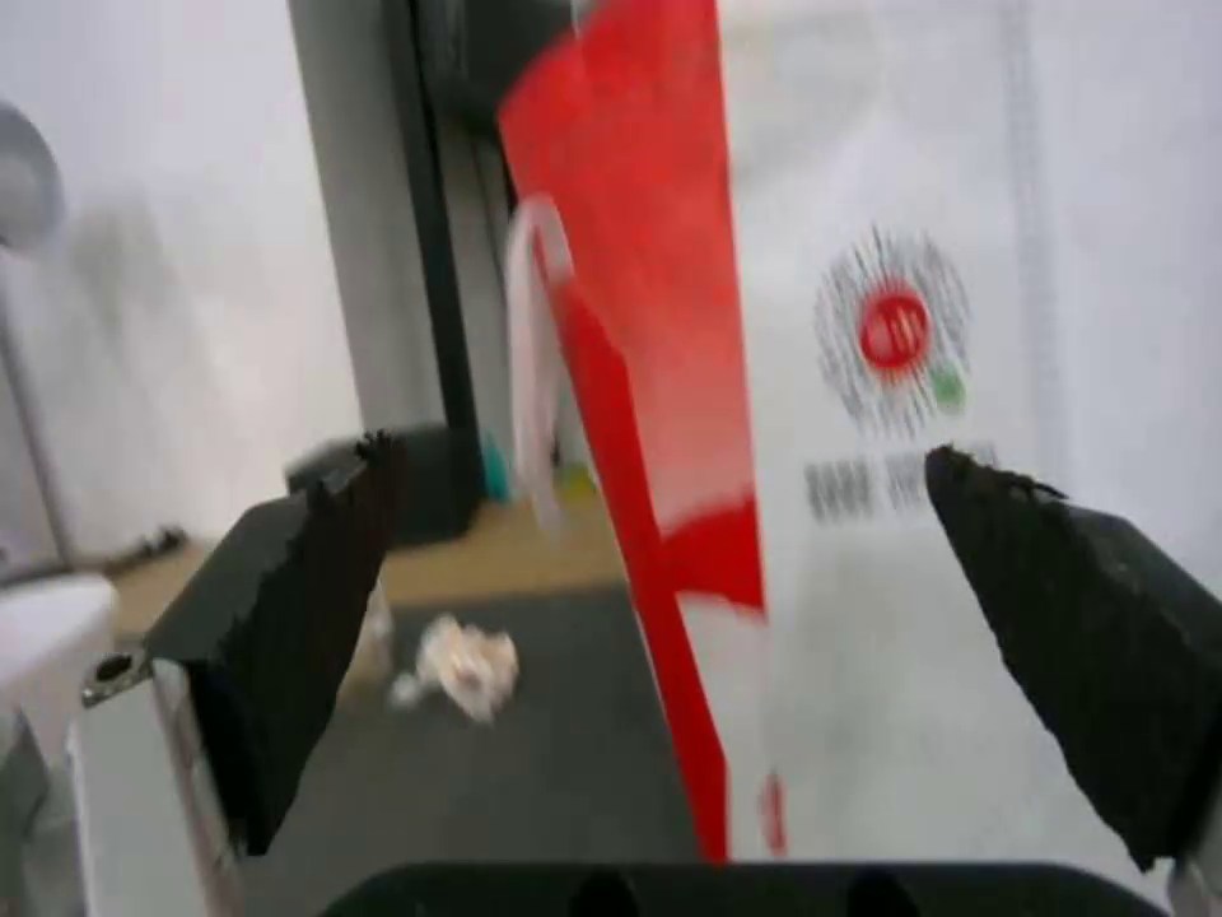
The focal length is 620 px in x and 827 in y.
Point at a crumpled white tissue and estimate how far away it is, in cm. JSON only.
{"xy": [465, 665], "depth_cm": 45.4}
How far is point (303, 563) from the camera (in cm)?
9.3
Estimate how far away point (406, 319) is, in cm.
102.6
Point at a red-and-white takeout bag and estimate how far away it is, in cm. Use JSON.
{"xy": [816, 382], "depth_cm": 19.5}
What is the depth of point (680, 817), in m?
0.34
